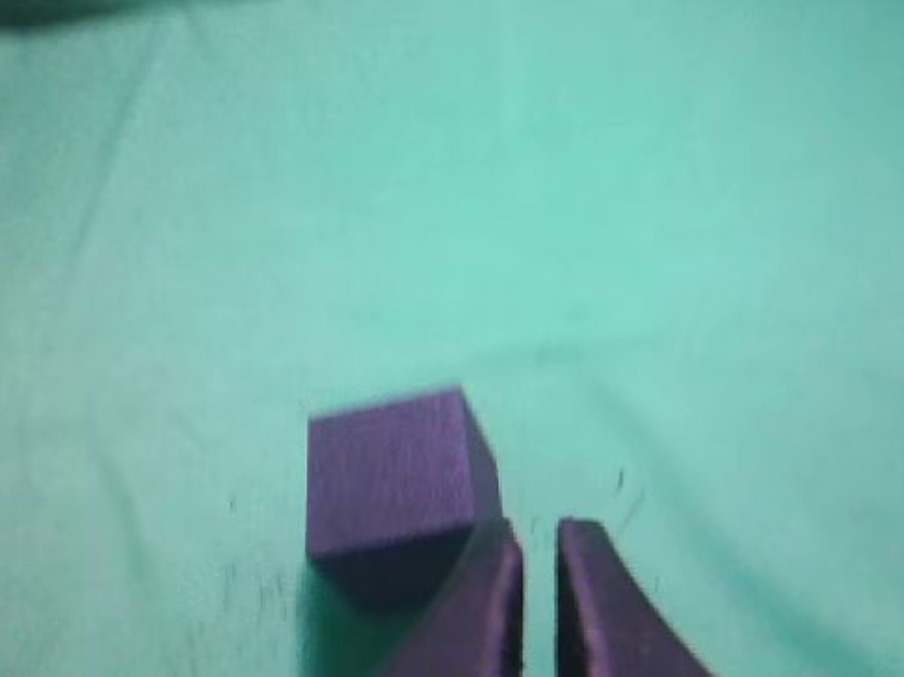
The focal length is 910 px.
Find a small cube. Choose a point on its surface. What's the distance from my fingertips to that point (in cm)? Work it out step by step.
Where the fingertips would meet: at (529, 511), depth ≈ 12.1 cm
Small cube: at (398, 473), depth ≈ 30.3 cm
Ahead = object depth - fingertip depth = 30.3 - 12.1 = 18.2 cm
Right of the fingertips ≈ -4.5 cm
Down from the fingertips ≈ 2.5 cm
Distance = √(ahead² + right² + down²) = √(18.2² + (-4.5)² + 2.5²) = 18.9 cm
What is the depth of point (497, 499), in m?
0.340
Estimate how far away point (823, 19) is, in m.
0.516
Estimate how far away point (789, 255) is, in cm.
40.7
